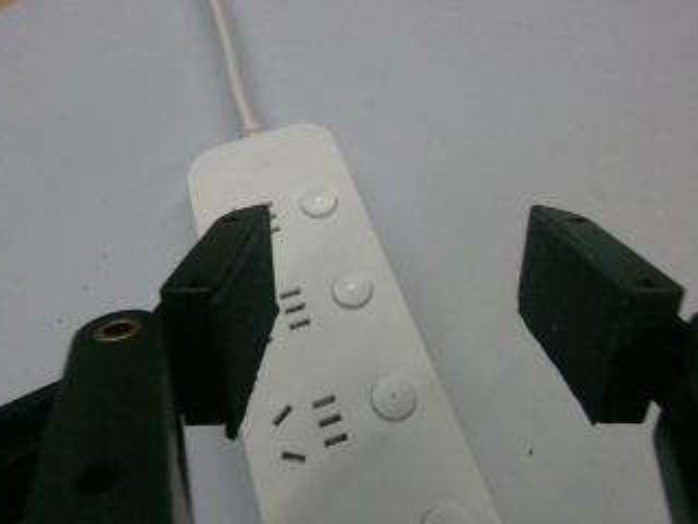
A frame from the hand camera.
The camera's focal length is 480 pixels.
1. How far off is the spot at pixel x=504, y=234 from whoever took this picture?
Around 221 millimeters
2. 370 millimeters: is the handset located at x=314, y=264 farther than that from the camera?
Not found
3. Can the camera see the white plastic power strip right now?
Yes
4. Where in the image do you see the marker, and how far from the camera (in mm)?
Marker not visible
